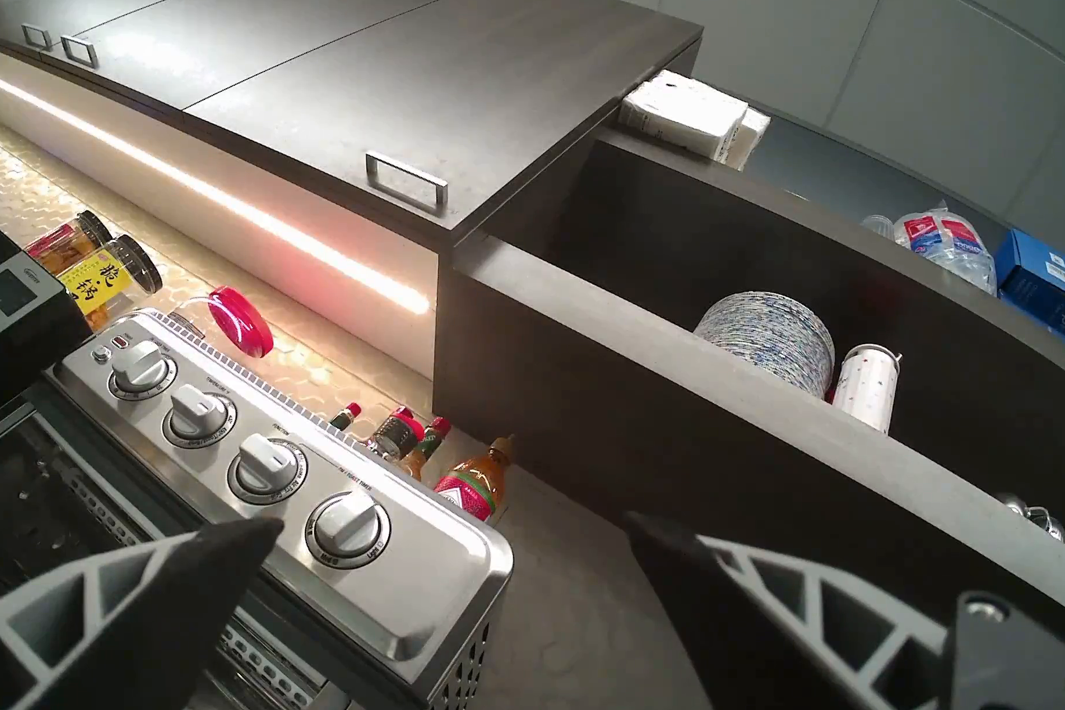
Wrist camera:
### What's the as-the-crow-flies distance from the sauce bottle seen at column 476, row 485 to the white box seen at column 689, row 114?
659 millimetres.

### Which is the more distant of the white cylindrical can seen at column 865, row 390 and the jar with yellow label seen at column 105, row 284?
The jar with yellow label.

